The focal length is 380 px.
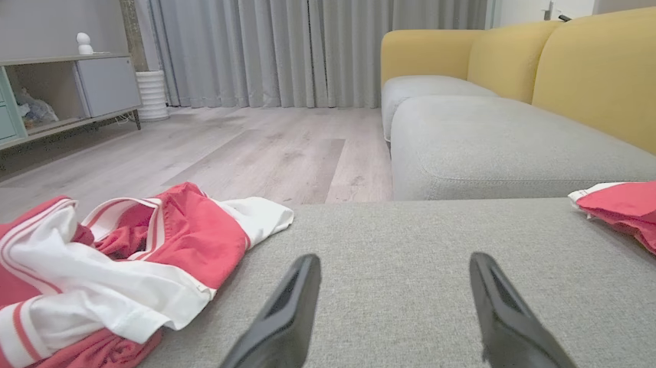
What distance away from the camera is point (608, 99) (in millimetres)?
1001

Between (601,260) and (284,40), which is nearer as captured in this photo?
(601,260)

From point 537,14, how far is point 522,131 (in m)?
1.902

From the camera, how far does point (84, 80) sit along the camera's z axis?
2.447 metres

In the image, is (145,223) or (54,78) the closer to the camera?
(145,223)

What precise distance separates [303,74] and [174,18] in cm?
121.7

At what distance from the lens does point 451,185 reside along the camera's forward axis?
0.664 m

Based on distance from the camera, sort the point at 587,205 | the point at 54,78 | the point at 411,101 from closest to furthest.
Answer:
the point at 587,205 → the point at 411,101 → the point at 54,78

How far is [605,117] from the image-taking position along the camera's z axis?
39.59 inches

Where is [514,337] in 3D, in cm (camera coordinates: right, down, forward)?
(3.7, 3.1, 6.7)

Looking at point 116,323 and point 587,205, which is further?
point 587,205

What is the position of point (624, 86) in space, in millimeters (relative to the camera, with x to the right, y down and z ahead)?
(802, -275, 930)

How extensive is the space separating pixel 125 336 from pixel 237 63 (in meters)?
3.910

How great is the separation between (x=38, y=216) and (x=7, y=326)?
69 millimetres

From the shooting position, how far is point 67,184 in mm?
1833

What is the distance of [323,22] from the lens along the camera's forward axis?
3663 millimetres

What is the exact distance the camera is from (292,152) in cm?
223.6

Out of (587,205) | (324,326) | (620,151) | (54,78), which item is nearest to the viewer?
(324,326)

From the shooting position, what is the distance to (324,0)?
11.844ft

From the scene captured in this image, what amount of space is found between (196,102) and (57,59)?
67.69 inches

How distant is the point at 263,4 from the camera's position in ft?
12.080

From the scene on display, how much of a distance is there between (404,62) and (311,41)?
111.2cm

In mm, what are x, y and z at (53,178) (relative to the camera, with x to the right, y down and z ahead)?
(-1253, -15, 1928)
